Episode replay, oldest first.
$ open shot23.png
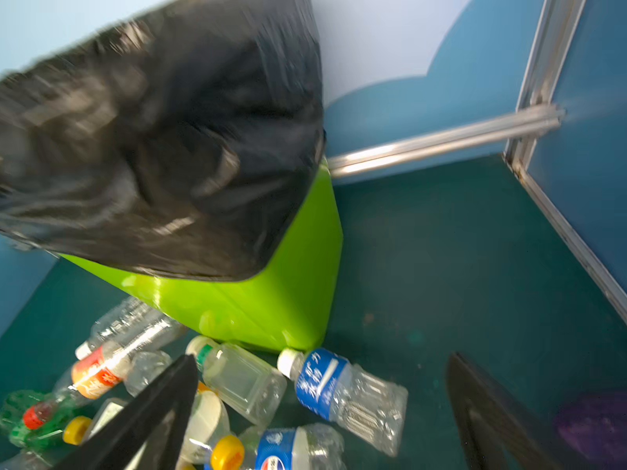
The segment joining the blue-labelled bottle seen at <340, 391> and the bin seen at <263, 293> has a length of 14.5 cm.
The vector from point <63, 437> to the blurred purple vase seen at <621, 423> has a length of 62.9 cm.
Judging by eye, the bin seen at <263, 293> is 25.3 cm from the camera.
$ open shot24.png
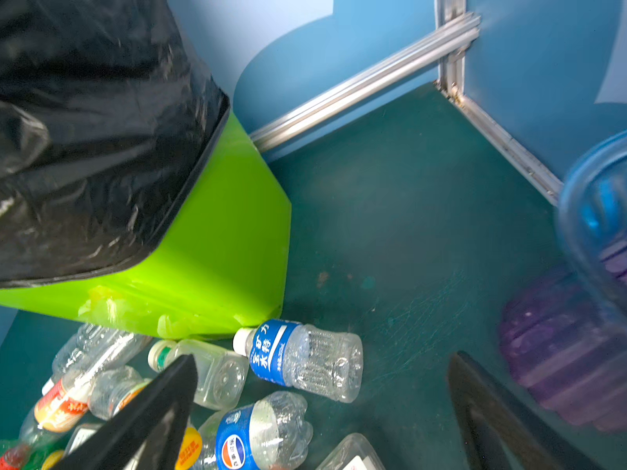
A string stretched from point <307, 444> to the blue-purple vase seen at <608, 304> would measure 28.5 cm.
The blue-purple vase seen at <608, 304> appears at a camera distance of 9.2 cm.
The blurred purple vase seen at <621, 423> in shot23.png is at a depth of 19.5 cm.
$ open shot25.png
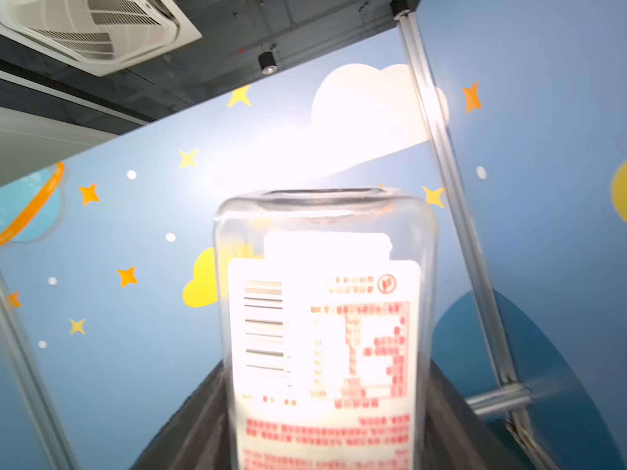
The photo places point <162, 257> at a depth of 68.5 cm.
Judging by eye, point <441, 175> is 61.0 cm from the camera.
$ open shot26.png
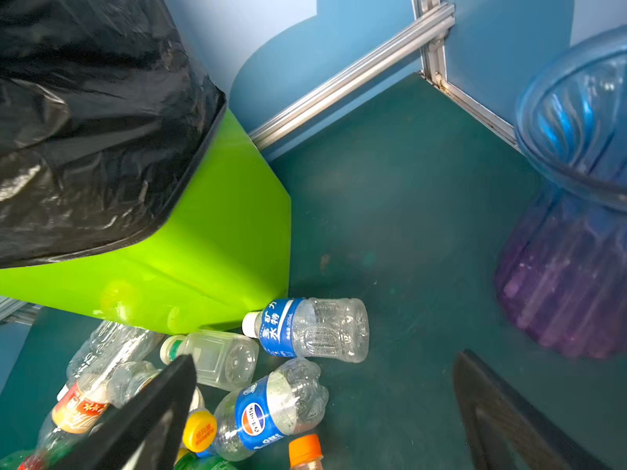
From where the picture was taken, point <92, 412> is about 41.3 cm away.
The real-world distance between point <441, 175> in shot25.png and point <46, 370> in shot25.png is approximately 114.4 cm.
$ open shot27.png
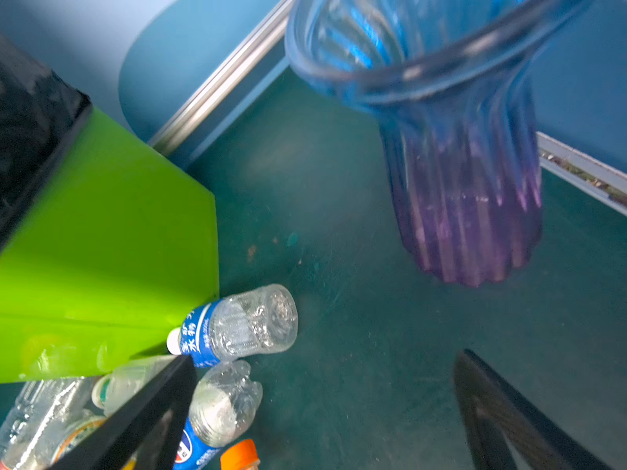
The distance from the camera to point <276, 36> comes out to 42.5 cm.
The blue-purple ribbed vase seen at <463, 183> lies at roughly 12.3 cm from the camera.
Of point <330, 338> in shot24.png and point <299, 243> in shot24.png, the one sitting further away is point <299, 243> in shot24.png.
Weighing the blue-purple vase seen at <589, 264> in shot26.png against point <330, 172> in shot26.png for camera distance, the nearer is the blue-purple vase seen at <589, 264> in shot26.png.
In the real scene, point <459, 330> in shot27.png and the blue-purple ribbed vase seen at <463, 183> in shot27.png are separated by 14.9 cm, point to point.
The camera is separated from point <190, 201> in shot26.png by 25.7 cm.
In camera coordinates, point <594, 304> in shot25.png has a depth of 37.0 cm.
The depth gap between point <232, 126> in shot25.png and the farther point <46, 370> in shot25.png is 13.6 cm.
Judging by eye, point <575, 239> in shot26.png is 14.4 cm from the camera.
